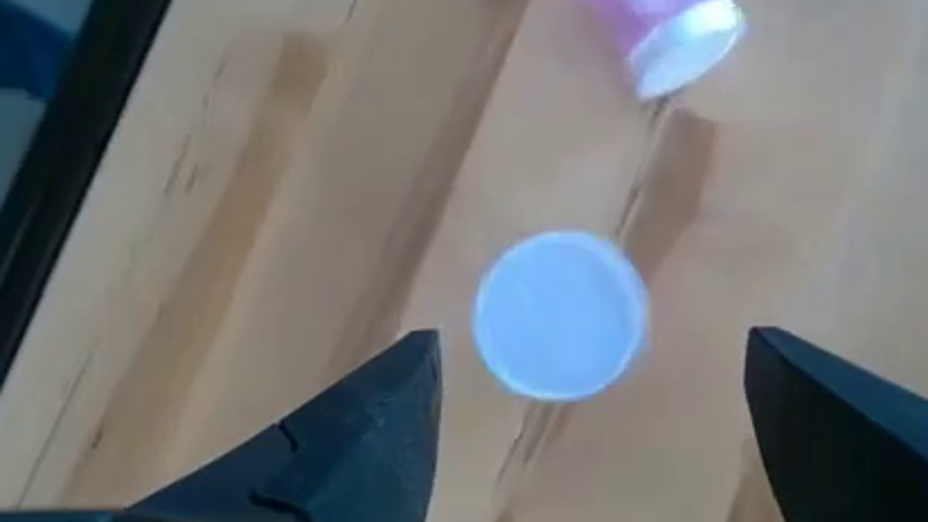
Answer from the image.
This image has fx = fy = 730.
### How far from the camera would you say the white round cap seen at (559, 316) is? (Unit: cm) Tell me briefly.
11.3 centimetres or so.

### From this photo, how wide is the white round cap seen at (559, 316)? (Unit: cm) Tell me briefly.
My estimate is 2.7 centimetres.

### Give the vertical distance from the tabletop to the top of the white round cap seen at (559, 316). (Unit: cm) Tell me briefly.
Its top is 6.3 centimetres up.

